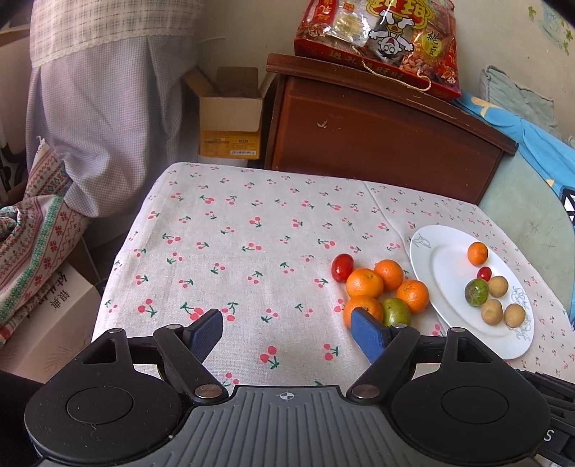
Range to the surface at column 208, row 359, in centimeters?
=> 16.4
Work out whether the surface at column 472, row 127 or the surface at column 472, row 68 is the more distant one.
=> surface at column 472, row 68
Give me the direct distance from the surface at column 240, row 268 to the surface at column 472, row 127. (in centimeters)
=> 43.1
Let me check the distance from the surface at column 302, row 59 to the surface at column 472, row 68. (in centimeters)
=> 69.2
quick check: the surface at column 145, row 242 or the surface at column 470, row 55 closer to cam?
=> surface at column 145, row 242
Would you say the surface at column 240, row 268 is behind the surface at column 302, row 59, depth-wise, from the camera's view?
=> nope
